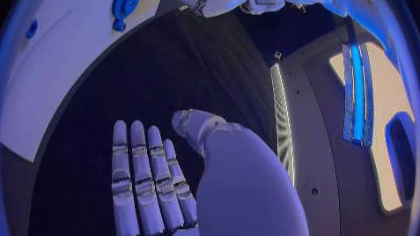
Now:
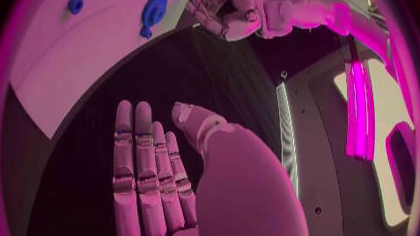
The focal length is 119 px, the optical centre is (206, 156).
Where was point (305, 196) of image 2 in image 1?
[301, 178]
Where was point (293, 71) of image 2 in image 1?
[287, 51]
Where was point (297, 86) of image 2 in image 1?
[291, 67]
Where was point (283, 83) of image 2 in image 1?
[276, 63]
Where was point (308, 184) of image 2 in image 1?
[304, 166]
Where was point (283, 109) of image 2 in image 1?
[277, 91]
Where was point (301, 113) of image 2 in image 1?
[296, 94]
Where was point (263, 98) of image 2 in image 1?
[257, 80]
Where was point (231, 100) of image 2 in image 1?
[222, 84]
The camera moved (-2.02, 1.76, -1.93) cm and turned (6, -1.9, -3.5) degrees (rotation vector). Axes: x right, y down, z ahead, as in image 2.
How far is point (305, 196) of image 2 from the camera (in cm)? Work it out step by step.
Same point in image 1: (301, 178)
Lens distortion: too large to triangulate
Estimated depth ≈ 133.8 cm
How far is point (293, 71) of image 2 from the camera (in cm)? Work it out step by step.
Same point in image 1: (287, 51)
Lens distortion: too large to triangulate
Estimated depth ≈ 206.6 cm
